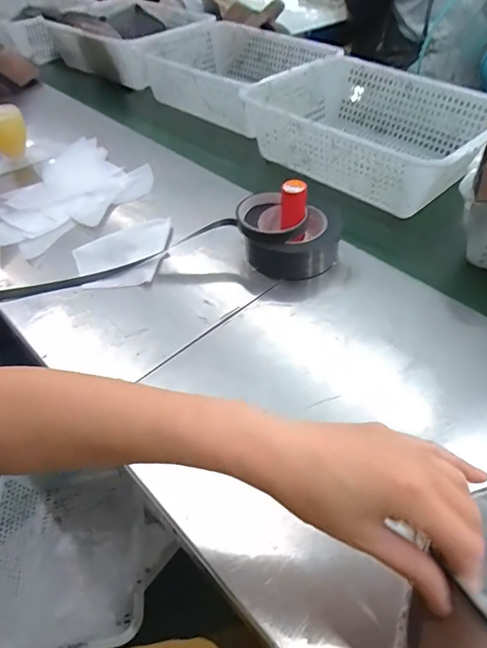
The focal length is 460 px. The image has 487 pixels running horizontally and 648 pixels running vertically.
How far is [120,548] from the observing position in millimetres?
933

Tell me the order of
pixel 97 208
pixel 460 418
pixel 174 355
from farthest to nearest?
pixel 97 208, pixel 174 355, pixel 460 418

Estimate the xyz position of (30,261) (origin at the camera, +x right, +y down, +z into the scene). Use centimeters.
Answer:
(-29.4, -8.7, 63.8)

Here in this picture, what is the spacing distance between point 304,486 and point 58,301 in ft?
1.496

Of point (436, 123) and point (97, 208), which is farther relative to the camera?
point (436, 123)

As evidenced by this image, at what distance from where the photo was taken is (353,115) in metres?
0.962

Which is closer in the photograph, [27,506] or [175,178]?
[175,178]

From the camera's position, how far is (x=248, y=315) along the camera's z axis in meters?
0.551

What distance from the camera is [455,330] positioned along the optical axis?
520mm

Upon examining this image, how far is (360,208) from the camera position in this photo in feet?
2.694

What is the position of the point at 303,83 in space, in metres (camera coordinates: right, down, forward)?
(0.118, -0.472, 0.907)

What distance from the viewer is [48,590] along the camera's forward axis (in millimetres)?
906

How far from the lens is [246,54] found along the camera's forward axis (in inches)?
45.63

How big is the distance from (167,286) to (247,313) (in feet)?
0.380

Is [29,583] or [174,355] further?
[29,583]

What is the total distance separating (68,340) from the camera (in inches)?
21.38

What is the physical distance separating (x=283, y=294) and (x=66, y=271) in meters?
0.288

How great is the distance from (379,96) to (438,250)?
348mm

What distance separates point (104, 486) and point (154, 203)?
2.177 feet

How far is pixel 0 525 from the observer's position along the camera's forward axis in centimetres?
96.4

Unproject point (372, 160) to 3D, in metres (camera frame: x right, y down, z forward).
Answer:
(0.193, -0.245, 0.691)

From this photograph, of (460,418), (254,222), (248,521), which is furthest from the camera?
(248,521)

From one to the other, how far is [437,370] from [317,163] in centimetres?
44.5
